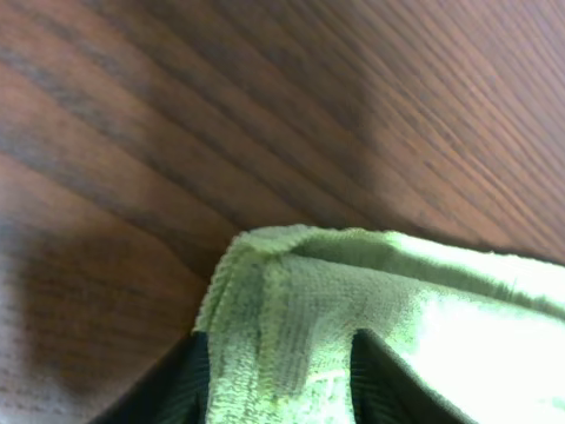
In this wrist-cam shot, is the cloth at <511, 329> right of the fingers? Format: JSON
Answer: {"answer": true}
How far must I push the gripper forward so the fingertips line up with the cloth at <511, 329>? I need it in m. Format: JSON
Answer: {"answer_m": 0.060}
